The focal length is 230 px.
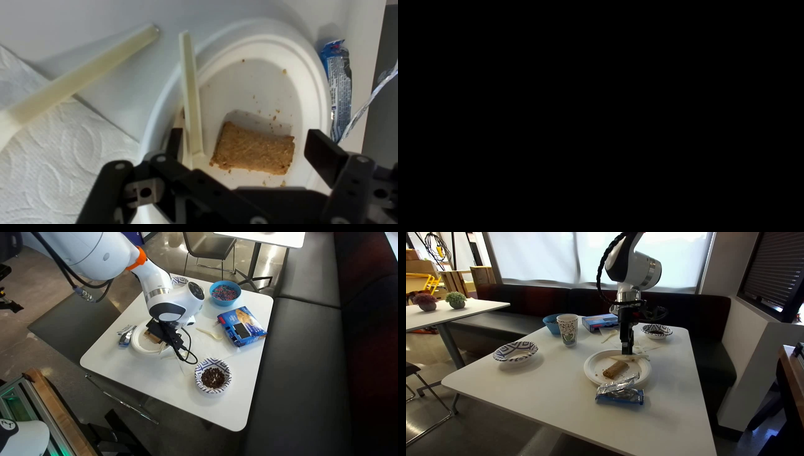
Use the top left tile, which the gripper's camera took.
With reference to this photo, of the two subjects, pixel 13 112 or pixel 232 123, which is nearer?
pixel 13 112

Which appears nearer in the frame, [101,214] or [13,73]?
[101,214]

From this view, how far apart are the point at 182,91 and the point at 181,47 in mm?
27

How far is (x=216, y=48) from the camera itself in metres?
0.154

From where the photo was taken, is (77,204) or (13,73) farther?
(77,204)

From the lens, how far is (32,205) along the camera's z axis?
0.405 feet

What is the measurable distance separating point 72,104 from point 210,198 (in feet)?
0.304

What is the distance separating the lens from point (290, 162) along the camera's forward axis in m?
0.225

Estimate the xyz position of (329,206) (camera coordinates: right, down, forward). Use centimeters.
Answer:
(4.2, 3.1, 7.5)

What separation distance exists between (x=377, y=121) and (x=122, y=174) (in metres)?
0.594

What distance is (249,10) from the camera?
0.183 m

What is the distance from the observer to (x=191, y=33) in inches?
6.23

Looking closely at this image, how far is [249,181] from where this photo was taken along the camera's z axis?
220 mm

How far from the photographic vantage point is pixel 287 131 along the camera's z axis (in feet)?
0.784

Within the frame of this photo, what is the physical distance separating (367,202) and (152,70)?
127 mm

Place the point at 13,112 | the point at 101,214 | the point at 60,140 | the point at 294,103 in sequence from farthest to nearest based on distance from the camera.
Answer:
the point at 294,103, the point at 60,140, the point at 13,112, the point at 101,214

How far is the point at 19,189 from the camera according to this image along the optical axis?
11.9 cm

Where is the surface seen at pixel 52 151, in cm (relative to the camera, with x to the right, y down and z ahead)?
(-8.1, 2.1, 12.4)

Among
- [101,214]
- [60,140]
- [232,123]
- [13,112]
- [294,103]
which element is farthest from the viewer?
[294,103]

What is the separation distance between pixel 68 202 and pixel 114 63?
0.086 m

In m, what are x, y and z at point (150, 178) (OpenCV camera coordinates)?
(-0.025, 0.032, 0.112)

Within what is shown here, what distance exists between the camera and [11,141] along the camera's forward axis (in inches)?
4.47

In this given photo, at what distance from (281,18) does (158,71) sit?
0.421ft
